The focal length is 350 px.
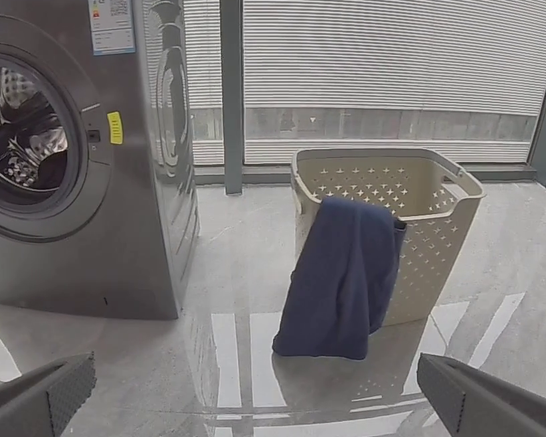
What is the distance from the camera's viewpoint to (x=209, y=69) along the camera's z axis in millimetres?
1190

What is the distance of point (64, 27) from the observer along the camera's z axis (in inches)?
16.68

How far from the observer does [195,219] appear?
999mm

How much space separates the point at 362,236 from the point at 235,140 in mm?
760

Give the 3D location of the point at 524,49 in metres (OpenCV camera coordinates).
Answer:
(1.137, -0.718, 1.247)

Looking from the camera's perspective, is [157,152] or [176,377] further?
[176,377]

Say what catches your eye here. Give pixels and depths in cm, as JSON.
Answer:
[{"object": "blue garment", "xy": [342, 280], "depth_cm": 61.0}, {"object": "basket", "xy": [407, 198], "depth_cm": 88.3}]

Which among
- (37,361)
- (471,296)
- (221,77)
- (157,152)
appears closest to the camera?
(157,152)

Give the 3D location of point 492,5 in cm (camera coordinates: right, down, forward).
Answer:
(91.9, -84.6, 113.7)

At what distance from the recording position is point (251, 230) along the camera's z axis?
3.723ft

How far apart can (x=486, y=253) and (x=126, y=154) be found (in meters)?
1.089

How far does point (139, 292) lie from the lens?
73.0 cm

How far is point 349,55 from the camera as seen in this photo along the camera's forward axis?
1.228 metres

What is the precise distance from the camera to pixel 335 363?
0.726 metres

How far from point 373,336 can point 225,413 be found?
1.216 ft

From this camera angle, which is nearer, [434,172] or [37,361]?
[37,361]

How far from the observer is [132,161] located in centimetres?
55.6

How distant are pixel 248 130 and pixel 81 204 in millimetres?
871
